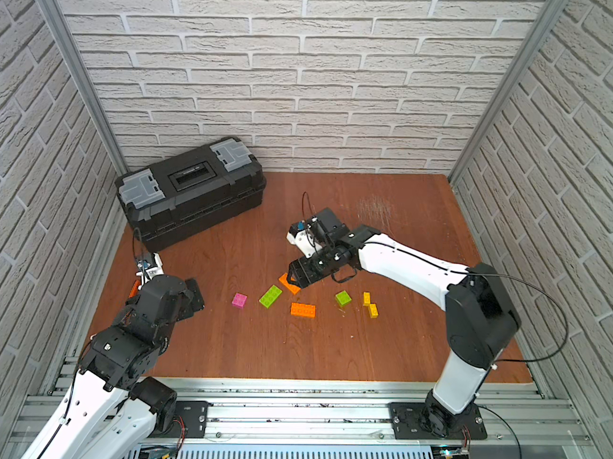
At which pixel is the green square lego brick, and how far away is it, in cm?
(343, 298), 92.7 cm
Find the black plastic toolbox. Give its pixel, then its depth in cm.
(167, 209), 92.6 cm
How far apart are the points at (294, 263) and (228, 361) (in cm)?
29.6
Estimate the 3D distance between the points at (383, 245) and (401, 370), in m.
0.415
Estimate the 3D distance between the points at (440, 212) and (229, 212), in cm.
69.8
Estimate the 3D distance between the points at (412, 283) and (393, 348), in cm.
38.8
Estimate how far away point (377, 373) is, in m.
0.824
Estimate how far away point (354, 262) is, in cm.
65.4
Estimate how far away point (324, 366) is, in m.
0.833
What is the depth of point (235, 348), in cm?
85.8
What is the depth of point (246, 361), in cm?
83.7
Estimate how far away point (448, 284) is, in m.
0.500
